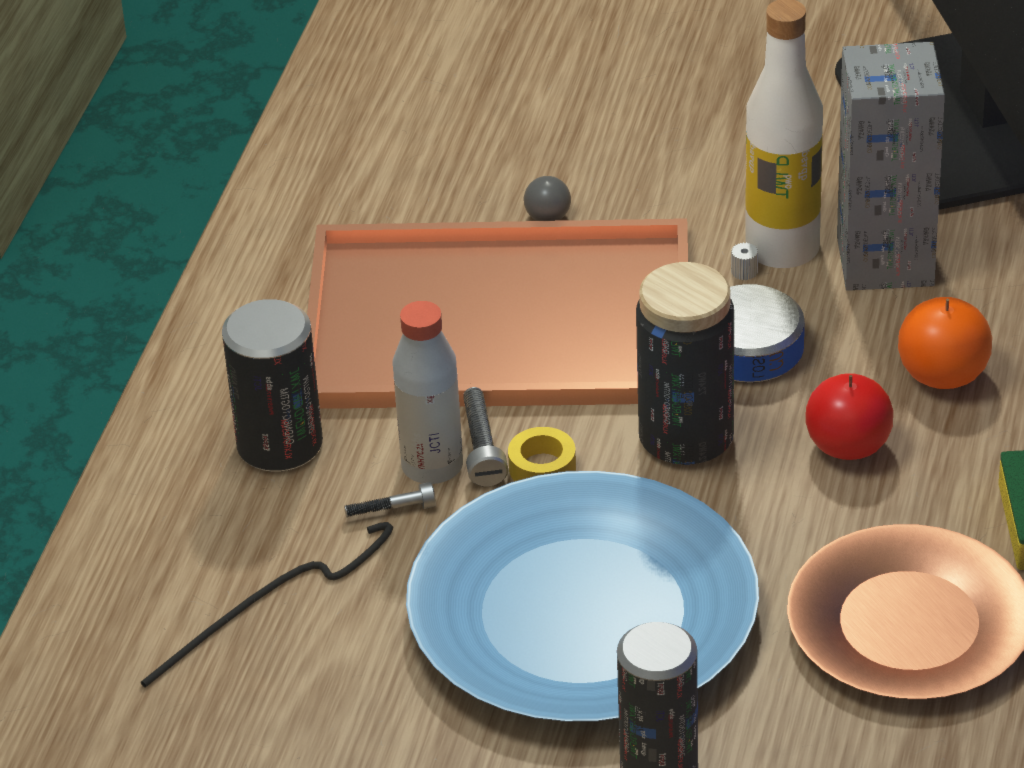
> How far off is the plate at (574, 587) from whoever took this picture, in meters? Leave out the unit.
2.45
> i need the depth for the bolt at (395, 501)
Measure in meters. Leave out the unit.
2.51
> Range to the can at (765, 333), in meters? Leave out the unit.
2.61
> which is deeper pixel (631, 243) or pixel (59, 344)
pixel (59, 344)
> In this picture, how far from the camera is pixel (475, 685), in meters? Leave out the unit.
2.36
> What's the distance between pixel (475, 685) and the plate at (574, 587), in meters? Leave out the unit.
0.13
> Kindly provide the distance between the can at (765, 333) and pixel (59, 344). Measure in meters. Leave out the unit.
1.71
